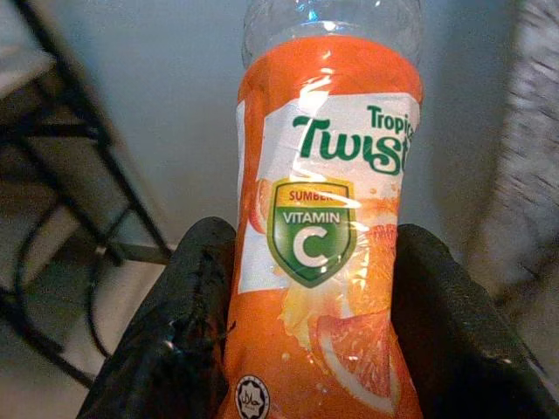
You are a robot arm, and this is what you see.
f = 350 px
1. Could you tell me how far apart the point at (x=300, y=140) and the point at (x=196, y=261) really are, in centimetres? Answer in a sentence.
The Euclidean distance from the point at (x=300, y=140) to the point at (x=196, y=261) measures 3.3 centimetres.
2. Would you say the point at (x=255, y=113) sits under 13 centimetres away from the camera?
yes
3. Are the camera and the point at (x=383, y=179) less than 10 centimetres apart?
yes
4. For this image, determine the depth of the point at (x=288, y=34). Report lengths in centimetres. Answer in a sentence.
The distance between the lens and the point at (x=288, y=34) is 8.1 centimetres.
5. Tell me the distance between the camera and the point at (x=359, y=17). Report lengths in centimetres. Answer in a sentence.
In this image, the depth of the point at (x=359, y=17) is roughly 7.9 centimetres.
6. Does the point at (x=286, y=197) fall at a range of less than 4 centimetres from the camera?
no
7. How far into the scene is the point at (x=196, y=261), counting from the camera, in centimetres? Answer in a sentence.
Seen from the camera, the point at (x=196, y=261) lies at a depth of 7.5 centimetres.
